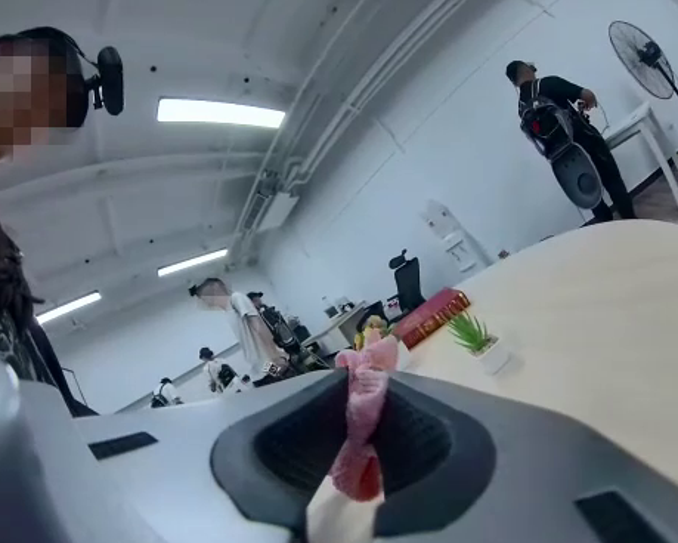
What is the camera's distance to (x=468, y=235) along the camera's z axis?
8.092 ft

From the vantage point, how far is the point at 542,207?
182.1cm

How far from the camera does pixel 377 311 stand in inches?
116.73

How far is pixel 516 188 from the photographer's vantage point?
1.95 m

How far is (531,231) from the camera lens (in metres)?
1.99

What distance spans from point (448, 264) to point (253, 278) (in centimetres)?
468.5

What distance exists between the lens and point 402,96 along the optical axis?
2405 millimetres

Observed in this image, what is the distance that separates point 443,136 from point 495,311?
267.7 cm

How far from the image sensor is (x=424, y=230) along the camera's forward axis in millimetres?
2831

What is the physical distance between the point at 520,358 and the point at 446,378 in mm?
149

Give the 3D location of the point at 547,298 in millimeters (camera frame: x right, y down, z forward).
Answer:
(411, 59, 339)

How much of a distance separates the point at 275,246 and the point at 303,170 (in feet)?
7.64

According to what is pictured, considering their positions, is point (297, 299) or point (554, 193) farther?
point (297, 299)

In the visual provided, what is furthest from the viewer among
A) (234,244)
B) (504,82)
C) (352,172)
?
(234,244)

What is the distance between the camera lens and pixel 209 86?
6.436 feet

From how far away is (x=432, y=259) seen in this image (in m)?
2.89

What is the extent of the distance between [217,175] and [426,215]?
117.93 inches

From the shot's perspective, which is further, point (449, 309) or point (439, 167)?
point (439, 167)

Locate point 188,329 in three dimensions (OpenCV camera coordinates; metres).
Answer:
(-3.162, 1.225, 4.211)

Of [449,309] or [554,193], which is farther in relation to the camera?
[554,193]

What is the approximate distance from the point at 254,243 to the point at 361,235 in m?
3.10

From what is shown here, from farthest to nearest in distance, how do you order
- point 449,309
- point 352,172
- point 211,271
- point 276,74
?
point 211,271 → point 352,172 → point 276,74 → point 449,309

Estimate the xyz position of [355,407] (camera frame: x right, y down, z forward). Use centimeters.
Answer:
(0.7, 6.2, 9.4)
